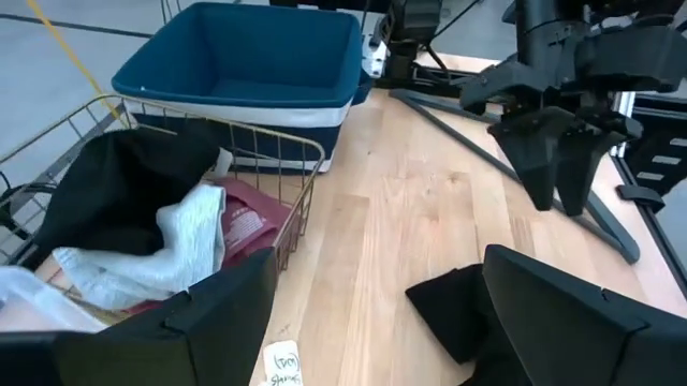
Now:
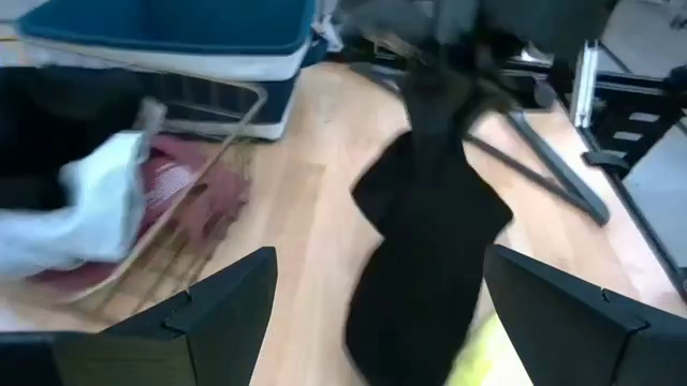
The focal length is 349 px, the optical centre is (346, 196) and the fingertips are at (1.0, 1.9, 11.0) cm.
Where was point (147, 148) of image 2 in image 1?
[225, 197]
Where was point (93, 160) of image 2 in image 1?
[184, 211]
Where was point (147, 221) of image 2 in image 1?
[226, 259]
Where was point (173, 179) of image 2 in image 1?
[247, 223]
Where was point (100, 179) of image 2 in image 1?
[192, 230]
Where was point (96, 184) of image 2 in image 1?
[189, 235]
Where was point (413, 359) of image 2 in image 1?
out of view
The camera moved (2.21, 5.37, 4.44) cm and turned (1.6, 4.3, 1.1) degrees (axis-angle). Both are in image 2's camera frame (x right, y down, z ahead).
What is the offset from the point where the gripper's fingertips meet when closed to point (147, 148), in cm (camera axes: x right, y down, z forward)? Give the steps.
Same point in image 1: (225, 197)
Lens distortion: small
With the camera's turn undone = (225, 197) rotated by (-1.6, -4.3, -1.1) degrees = (195, 210)
Disparity in y = 210 − 148 = 62 px
Pixels from centre = 210 − 196 = 14 px
Depth = (focal length × move down − pixels from centre × move ahead) / disparity = (349 × 5.37 − 14 × 4.44) / 62 = (1874.13 − 62.16) / 62 = 1811.97 / 62 = 29.2 cm
Right of the camera ≈ -16.8 cm
Down from the camera ≈ -4.1 cm
Offset = (right, down, depth) − fingertips = (-16.8, -4.1, 29.2) − (1.0, 1.9, 11.0) = (-17.8, -6.0, 18.2) cm
Is that point where the fingertips would close? no
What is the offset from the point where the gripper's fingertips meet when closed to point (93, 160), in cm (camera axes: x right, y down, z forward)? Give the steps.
Same point in image 1: (184, 211)
Lens distortion: small
With the camera's turn undone = (184, 211) rotated by (-1.6, -4.3, -1.1) degrees = (151, 225)
Disparity in y = 225 − 160 = 65 px
Pixels from centre = 225 − 196 = 29 px
Depth = (focal length × move down − pixels from centre × move ahead) / disparity = (349 × 5.37 − 29 × 4.44) / 65 = (1874.13 − 128.76) / 65 = 1745.37 / 65 = 26.9 cm
Right of the camera ≈ -19.8 cm
Down from the camera ≈ -2.8 cm
Offset = (right, down, depth) − fingertips = (-19.8, -2.8, 26.9) − (1.0, 1.9, 11.0) = (-20.8, -4.7, 15.9) cm
Is that point where the fingertips would close? no
